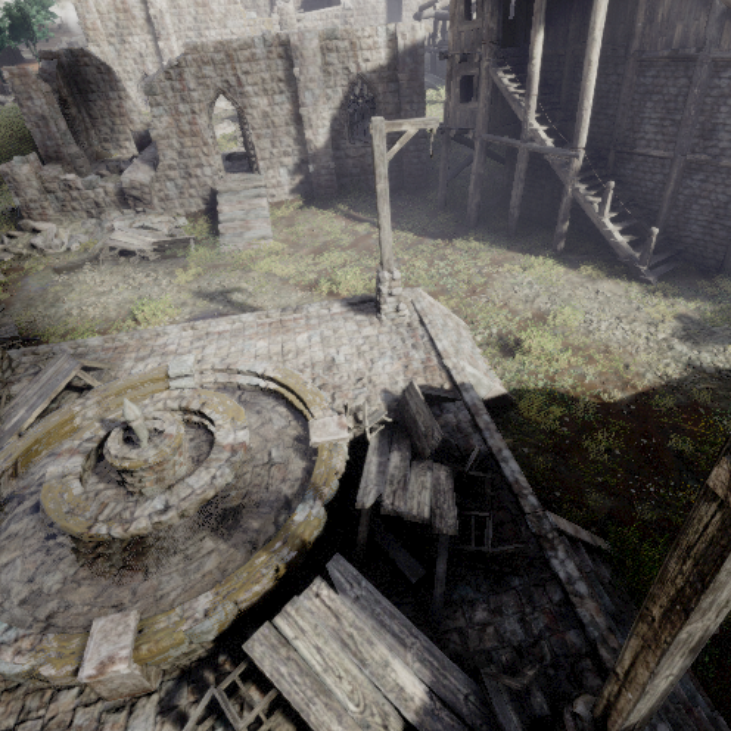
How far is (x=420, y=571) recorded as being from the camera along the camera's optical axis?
21.8 ft

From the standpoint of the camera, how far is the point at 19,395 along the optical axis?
1061 centimetres

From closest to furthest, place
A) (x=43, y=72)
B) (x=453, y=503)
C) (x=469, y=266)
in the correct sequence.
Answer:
(x=453, y=503)
(x=469, y=266)
(x=43, y=72)

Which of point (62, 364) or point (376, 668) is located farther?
point (62, 364)

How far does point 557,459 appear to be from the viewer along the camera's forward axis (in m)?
10.2

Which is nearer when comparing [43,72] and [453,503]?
[453,503]

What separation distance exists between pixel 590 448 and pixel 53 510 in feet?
32.6

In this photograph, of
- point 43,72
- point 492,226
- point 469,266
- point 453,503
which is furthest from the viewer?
point 43,72

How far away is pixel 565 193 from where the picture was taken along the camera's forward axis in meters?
17.1

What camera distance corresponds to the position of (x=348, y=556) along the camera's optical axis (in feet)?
23.6

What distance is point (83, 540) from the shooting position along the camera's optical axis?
677 centimetres

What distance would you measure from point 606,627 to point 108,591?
656 centimetres

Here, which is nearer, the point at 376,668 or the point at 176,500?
the point at 376,668

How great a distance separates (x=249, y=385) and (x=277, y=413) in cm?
120

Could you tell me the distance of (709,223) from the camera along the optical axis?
1542cm

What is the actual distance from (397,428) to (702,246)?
1415 cm

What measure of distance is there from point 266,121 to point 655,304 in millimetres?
19511

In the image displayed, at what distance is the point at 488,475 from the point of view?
7779 mm

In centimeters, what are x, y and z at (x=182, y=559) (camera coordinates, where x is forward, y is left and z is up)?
(689, 258, -274)

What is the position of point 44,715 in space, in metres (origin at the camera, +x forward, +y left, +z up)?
(5.97, 3.84, -4.21)

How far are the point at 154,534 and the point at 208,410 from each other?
7.15 ft

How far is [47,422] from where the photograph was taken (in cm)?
927

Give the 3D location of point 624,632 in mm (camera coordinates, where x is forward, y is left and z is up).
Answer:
(6248, -3497, -3597)
